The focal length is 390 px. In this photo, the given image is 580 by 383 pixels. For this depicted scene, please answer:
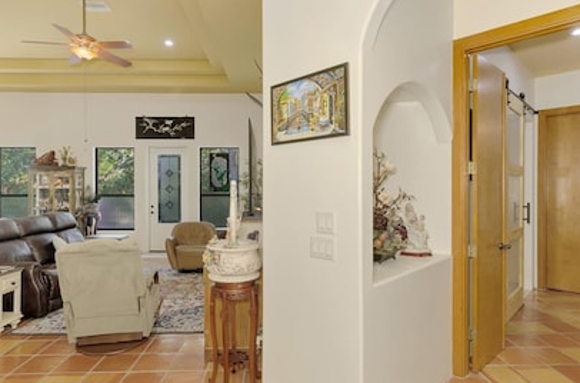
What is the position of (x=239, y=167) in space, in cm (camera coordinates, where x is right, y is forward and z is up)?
(-107, 800, 49)

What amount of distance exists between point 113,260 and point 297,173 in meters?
2.00

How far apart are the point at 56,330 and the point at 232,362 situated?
6.70ft

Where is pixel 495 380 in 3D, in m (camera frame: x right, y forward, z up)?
(1.44, 2.84, -1.34)

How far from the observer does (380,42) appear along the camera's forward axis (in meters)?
2.11

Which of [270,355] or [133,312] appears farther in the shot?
[133,312]

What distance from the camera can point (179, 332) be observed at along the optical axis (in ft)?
12.1

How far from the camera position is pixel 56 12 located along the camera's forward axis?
4.98 m

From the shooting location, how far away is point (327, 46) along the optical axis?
6.67ft

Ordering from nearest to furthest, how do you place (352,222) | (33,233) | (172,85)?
(352,222)
(33,233)
(172,85)

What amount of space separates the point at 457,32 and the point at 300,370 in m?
2.58

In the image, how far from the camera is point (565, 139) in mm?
5164

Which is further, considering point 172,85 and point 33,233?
point 172,85

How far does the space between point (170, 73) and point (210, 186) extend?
2352mm

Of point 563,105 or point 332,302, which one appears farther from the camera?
point 563,105

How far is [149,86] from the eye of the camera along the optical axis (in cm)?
731

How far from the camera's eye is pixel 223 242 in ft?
8.68

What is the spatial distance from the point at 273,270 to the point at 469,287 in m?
1.49

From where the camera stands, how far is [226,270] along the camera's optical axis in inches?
97.1

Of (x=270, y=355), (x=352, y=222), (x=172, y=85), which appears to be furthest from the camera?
(x=172, y=85)

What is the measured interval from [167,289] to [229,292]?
9.96ft

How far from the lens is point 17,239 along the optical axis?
4.48 metres

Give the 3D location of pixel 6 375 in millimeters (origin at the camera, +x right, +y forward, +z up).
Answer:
(-2099, 2816, -1353)
